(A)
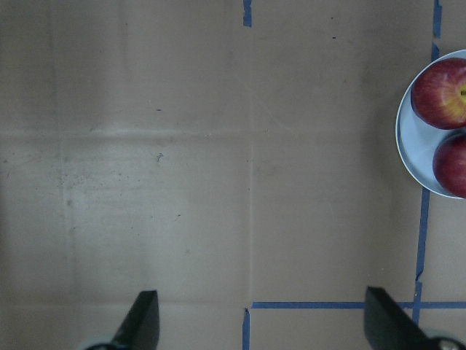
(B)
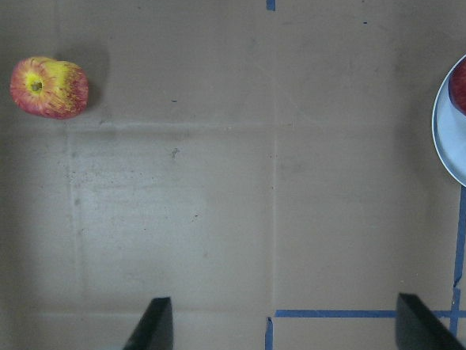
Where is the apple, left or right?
left
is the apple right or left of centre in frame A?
right
